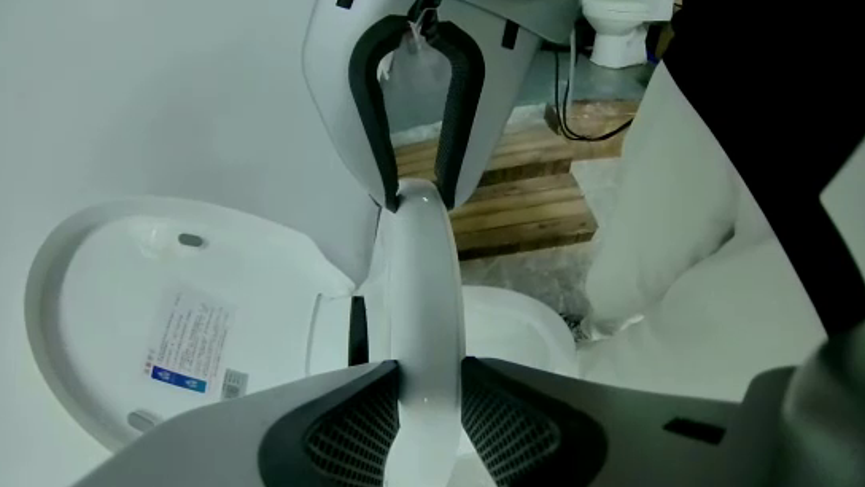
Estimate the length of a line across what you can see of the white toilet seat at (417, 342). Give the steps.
Actual size ≈ 3.2 cm
Endpoints: (390, 342), (463, 342)
Size in pixels = 463 − 390 = 73 px
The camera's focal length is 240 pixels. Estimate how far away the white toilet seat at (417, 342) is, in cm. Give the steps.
Depth = focal length × actual size ÷ size in pixels = 240 × 3.2 ÷ 73 = 10.5 cm
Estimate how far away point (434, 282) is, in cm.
10.3
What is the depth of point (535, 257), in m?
1.008
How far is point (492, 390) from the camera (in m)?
0.073
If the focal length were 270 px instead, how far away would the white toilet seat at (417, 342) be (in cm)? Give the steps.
Depth = focal length × actual size ÷ size in pixels = 270 × 3.2 ÷ 73 = 11.8 cm
